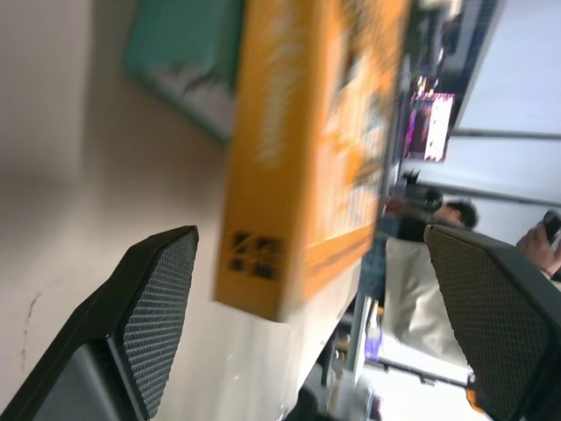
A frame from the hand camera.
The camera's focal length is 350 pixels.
**Please report the distance between the lens and point column 230, row 217. Use millimetres. Just the number.**
98

**Need depth of point column 18, row 228 from the camera. Use millimetres. Just the number.**
85

**Is point column 276, row 267 nearer to the camera than point column 152, row 332, or the other way round?**
point column 152, row 332

**Can you tell how far point column 464, row 239 is from the camera, in millimetres? Just the number.**
85

**How far is point column 285, row 135 located from point column 230, row 217, in millimetres? Just the number.**
28

